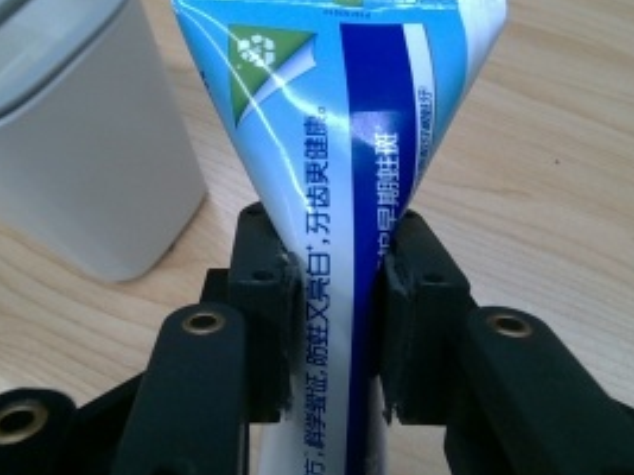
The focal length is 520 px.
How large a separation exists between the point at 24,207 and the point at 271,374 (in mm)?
119

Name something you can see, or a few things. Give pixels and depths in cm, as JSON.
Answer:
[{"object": "grey holder", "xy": [5, 108], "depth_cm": 12.1}]

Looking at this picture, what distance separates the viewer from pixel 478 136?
0.25 m

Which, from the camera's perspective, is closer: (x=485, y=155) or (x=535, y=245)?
(x=535, y=245)

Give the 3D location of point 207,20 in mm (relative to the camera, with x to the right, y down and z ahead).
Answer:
(-16, -32, 75)

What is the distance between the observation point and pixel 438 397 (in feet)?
0.26

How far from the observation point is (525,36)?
10.83 inches

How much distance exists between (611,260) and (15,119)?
0.22 meters

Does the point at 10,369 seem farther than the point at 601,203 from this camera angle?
No

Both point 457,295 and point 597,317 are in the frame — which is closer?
point 457,295

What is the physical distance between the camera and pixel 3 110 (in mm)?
121

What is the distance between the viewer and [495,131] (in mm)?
248

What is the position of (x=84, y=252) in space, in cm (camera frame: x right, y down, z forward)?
(-8.7, 0.6, 18.8)

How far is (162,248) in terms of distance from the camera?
0.719 ft

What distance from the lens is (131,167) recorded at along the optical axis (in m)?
0.17

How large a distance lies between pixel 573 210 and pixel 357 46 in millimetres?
184

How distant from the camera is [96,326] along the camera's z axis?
0.703 ft

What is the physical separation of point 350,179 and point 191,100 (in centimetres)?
20.9
